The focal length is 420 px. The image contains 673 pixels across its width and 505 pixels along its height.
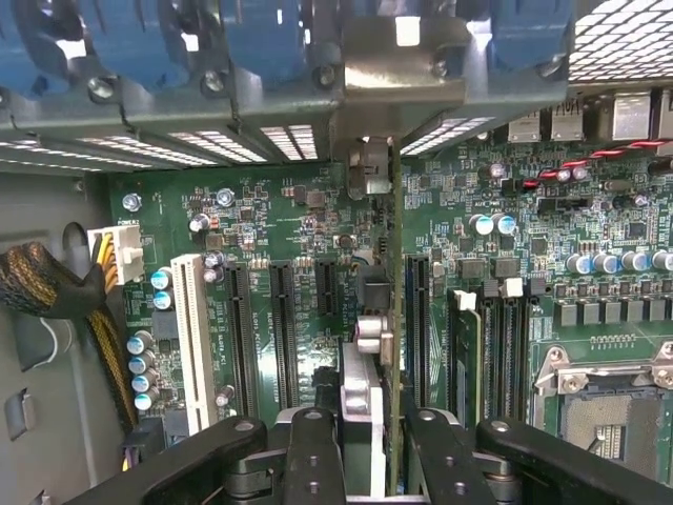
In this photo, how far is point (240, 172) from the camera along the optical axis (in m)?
0.184

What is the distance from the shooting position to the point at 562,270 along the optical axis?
193 millimetres

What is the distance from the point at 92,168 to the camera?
0.503 ft

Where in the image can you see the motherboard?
(285,225)

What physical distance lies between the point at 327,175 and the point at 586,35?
0.356ft

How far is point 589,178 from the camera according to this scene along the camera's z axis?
18.7cm

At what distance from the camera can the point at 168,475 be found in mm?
79

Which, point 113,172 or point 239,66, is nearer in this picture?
point 239,66

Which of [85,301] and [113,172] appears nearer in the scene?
[85,301]

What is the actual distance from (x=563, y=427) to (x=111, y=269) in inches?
8.63

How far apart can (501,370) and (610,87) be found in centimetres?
12.8

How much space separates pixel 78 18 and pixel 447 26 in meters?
0.065

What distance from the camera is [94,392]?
0.177m

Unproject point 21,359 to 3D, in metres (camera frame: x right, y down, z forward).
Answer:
(-0.106, 0.034, 0.139)

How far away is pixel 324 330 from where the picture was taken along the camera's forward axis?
19.5cm

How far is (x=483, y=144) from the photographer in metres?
0.184

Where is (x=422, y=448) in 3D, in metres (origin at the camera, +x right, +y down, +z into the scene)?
(0.019, 0.041, 0.089)

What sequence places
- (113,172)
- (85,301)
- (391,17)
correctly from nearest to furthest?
1. (391,17)
2. (85,301)
3. (113,172)
